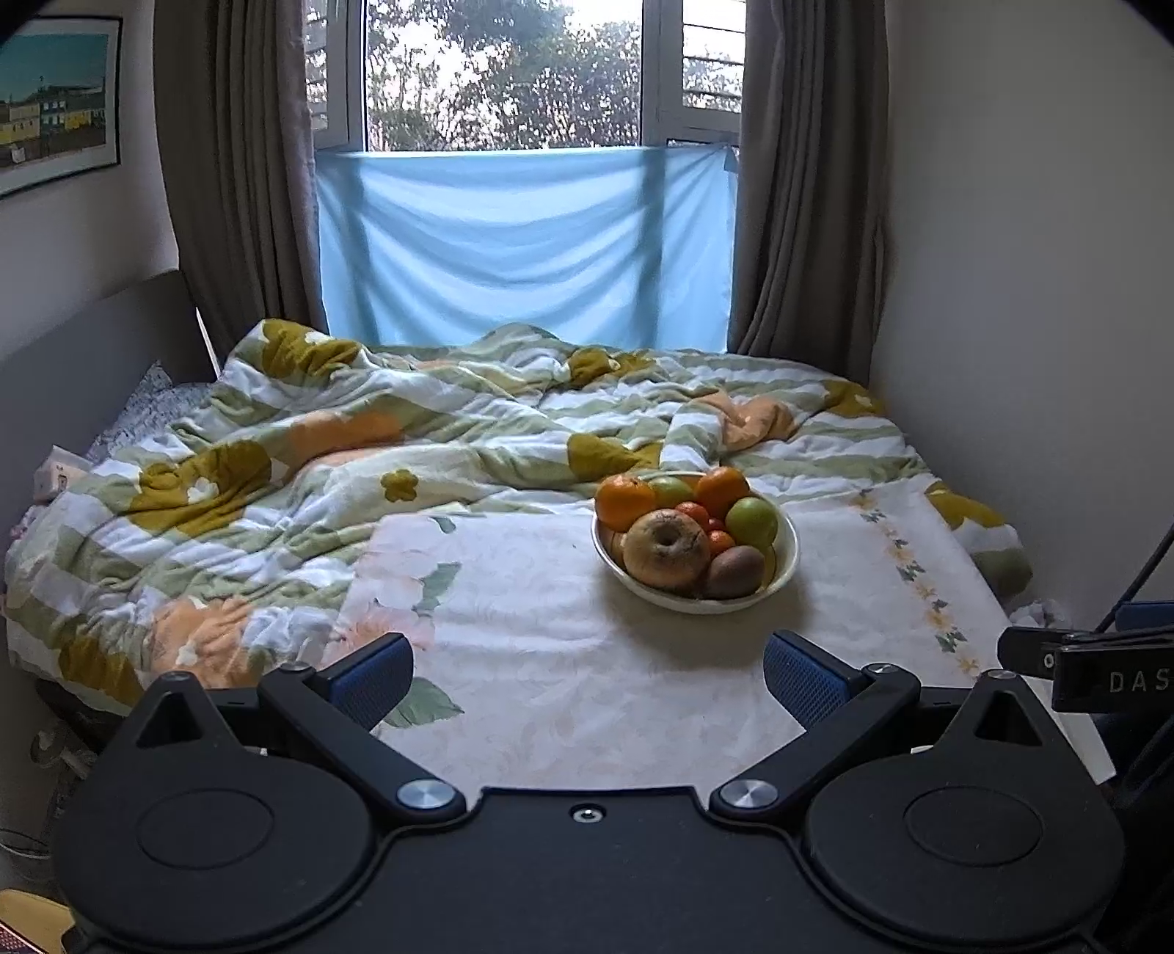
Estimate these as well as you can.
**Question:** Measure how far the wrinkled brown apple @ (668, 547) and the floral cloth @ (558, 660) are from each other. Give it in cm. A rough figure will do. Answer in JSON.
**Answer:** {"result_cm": 13}

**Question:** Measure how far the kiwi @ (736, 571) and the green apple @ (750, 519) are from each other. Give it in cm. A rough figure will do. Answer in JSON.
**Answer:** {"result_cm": 8}

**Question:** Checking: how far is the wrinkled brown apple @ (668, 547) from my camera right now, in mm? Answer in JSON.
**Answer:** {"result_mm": 436}

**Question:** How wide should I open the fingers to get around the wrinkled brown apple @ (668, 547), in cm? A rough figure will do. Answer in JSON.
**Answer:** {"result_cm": 8}

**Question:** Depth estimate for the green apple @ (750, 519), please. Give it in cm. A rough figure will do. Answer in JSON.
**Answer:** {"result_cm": 50}

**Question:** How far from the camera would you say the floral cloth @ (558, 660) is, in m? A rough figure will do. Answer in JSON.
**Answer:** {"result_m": 0.42}

